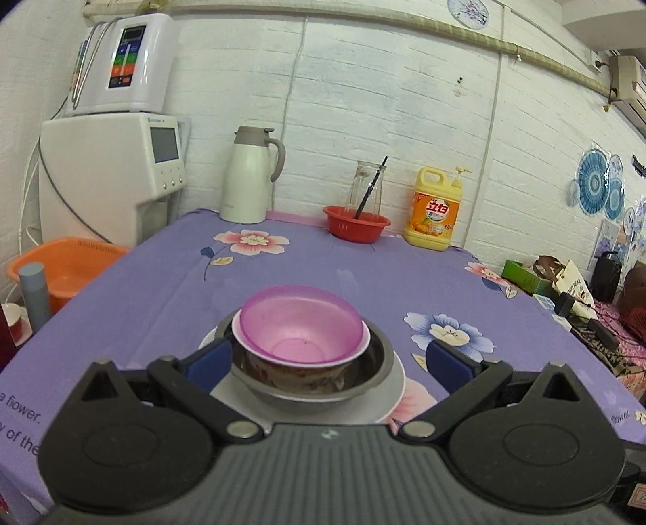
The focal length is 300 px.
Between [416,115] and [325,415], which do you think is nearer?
[325,415]

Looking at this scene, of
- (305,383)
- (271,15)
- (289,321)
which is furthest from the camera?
(271,15)

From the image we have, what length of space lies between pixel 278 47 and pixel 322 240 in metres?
0.600

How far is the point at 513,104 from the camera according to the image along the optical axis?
31.95 inches

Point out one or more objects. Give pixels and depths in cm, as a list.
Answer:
- white thermos (248,178): 71.7 cm
- white plate (398,388): 22.6 cm
- steel bowl (380,360): 22.5 cm
- red basket (357,224): 73.6 cm
- table (283,275): 50.0 cm
- white-rimmed patterned bowl (299,374): 19.3 cm

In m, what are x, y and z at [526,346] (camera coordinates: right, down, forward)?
(0.312, 0.125, 0.404)

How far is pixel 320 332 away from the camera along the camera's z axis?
0.268 meters

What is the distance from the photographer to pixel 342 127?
0.819 metres

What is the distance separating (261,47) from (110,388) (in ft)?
3.100

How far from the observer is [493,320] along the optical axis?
0.474 meters

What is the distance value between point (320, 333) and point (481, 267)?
2.176 feet

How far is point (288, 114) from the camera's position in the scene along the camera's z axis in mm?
789

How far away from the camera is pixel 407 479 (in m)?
0.045

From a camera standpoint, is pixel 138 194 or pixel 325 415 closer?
pixel 325 415

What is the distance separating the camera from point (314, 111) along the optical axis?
79.2 centimetres

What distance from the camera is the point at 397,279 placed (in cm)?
57.7

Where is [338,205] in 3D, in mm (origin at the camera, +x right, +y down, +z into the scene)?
(14, -194, 905)

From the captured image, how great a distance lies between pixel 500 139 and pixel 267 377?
1.050 metres
